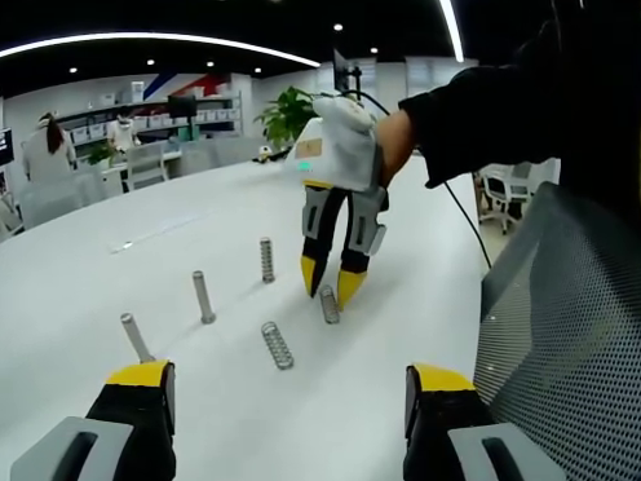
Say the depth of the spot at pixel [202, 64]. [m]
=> approximately 5.14 m
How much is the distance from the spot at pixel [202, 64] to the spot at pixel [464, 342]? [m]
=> approximately 7.19 m
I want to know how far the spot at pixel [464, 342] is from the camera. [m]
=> approximately 0.24 m
